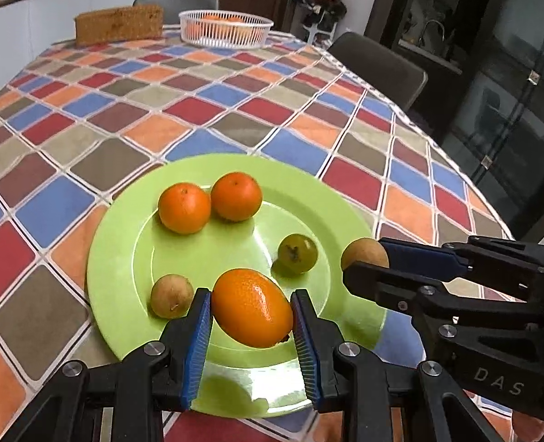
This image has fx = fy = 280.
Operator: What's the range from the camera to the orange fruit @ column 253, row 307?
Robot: 10.4 centimeters
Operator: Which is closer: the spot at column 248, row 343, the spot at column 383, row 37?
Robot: The spot at column 248, row 343
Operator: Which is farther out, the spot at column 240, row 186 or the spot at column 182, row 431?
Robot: The spot at column 240, row 186
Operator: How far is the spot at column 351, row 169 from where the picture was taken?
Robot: 33.1 centimeters
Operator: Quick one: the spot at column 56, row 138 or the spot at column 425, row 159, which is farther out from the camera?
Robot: The spot at column 425, row 159
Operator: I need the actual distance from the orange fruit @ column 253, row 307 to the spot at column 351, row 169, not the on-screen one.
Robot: 26.7 centimeters
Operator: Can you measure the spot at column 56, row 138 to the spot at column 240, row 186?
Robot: 25.9 centimeters
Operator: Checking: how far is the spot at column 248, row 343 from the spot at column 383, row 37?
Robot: 204.5 centimeters
